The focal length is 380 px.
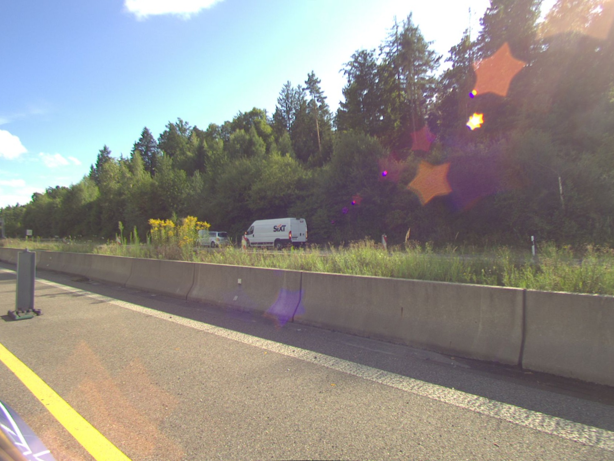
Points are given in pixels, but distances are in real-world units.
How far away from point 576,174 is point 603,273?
23209 millimetres

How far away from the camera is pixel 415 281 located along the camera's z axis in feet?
16.9

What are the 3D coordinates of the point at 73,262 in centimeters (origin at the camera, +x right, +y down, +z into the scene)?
(-918, 120, 1522)

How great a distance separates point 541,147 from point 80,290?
2733 cm

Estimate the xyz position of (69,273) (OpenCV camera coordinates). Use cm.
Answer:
(-904, 160, 1478)

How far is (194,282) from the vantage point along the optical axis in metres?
8.87

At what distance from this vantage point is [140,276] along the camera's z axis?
1073 centimetres

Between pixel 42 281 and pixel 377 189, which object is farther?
pixel 377 189

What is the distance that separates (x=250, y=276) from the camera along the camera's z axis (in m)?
7.57

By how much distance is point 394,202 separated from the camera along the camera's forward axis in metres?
30.4

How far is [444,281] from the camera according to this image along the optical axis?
4926 mm

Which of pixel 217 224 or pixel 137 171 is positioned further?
pixel 137 171

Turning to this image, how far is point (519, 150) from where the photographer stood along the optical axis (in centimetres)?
2645

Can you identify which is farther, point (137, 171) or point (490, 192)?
point (137, 171)

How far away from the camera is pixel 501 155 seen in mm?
26713

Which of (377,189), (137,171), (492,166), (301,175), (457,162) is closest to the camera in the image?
(492,166)

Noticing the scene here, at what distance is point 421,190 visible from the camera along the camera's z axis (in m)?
29.5

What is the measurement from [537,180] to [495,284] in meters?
23.7

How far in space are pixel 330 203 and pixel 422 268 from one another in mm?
29975

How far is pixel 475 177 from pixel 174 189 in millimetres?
48904

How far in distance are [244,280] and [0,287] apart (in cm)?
928

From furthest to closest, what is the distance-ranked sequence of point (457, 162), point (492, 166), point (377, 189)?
point (377, 189)
point (457, 162)
point (492, 166)

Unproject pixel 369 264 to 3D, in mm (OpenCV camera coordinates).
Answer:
(1043, 541, 6361)
